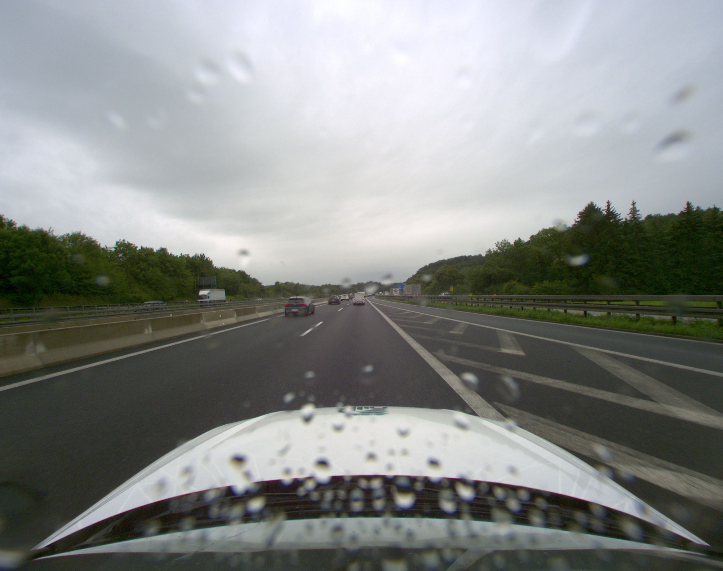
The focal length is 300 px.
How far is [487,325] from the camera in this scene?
13.9 metres

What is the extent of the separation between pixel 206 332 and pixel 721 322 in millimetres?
19332

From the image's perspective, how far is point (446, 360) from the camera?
6769 millimetres

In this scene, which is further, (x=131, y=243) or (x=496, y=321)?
(x=131, y=243)

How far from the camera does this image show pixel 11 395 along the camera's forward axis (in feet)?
15.5

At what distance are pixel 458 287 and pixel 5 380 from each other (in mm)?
81050

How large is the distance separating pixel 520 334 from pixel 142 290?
71627 mm

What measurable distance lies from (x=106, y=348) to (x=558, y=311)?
19.0 metres

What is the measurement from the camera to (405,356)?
7281 millimetres

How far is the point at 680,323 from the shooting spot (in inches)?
386

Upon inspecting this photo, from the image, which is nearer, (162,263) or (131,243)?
(131,243)

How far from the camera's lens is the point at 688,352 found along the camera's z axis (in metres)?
7.14

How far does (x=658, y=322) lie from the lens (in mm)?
11550

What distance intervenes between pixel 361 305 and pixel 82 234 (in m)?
52.1

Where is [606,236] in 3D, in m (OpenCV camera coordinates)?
(46.60, -9.07, 58.09)

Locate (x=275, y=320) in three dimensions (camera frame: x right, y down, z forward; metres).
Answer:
(-5.48, 2.17, 18.89)

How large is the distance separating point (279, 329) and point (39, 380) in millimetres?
8296

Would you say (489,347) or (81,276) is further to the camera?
(81,276)

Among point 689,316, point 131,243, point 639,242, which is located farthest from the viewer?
point 131,243

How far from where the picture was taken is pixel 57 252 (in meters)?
39.7

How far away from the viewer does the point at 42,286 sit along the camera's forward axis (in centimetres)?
3930

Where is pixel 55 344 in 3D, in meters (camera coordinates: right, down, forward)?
(-7.34, 1.41, 7.09)

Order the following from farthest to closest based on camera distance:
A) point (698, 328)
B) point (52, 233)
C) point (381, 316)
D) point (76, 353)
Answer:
point (52, 233) > point (381, 316) > point (698, 328) > point (76, 353)
